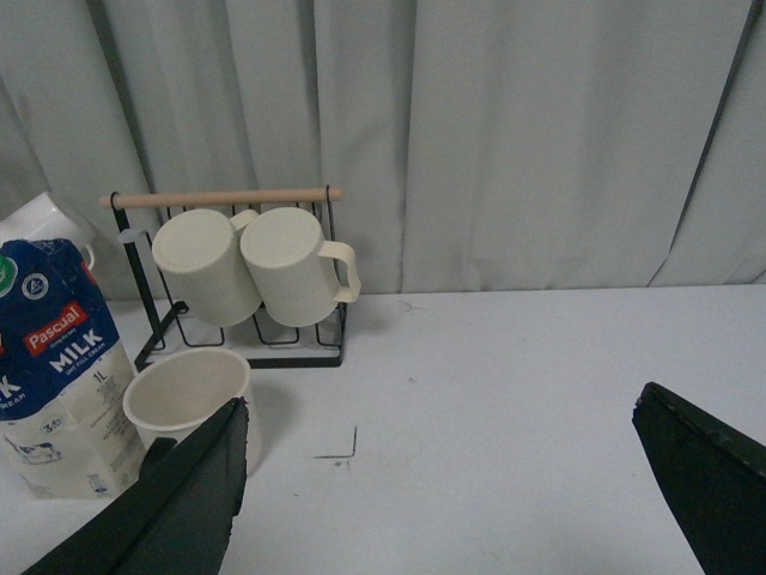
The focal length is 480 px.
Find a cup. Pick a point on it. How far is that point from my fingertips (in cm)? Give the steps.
Where the fingertips would meet: at (420, 400), depth ≈ 10.0 cm
Cup: at (289, 254), depth ≈ 41.8 cm
Forward = object depth - fingertip depth = 41.8 - 10.0 = 31.8 cm
Right of the fingertips ≈ -9.1 cm
Down from the fingertips ≈ -5.6 cm
Straight-line distance = sqrt(forward^2 + right^2 + down^2) = sqrt(31.8^2 + (-9.1)^2 + (-5.6)^2) = 33.5 cm
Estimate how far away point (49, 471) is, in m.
0.358
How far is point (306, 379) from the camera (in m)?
0.500
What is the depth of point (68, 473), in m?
0.367
